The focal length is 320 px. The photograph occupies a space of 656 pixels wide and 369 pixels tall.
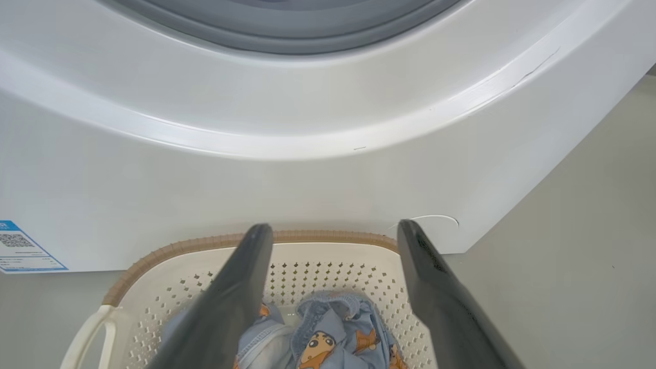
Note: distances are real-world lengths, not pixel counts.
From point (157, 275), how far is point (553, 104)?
0.35 metres

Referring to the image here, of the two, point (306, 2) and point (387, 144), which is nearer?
point (306, 2)

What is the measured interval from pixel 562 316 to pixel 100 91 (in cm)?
59.6

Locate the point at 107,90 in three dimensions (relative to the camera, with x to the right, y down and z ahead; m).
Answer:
(-0.137, -0.059, 0.200)

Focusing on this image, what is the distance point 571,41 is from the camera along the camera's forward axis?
0.20 meters

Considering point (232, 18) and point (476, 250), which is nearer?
point (232, 18)

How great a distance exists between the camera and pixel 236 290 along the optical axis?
80 mm

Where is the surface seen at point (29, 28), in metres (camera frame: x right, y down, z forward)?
(-0.157, -0.082, 0.163)

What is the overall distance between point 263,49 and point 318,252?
0.674 ft

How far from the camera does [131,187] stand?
25.5cm

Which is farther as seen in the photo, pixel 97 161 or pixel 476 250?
pixel 476 250

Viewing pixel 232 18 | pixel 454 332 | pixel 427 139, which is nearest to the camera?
pixel 454 332

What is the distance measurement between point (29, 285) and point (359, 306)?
37.3cm

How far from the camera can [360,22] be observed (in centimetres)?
19.1

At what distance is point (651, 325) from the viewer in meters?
0.46

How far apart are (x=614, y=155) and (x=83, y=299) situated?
3.472 ft

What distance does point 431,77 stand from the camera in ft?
0.73

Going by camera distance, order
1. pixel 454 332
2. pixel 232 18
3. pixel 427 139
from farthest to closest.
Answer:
pixel 427 139 > pixel 232 18 > pixel 454 332

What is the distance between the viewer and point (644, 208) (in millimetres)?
621

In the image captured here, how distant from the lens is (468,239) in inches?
16.86

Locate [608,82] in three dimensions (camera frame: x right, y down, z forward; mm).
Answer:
(212, -77, 222)

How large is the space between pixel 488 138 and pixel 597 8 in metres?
0.11

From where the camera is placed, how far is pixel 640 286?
1.638 feet
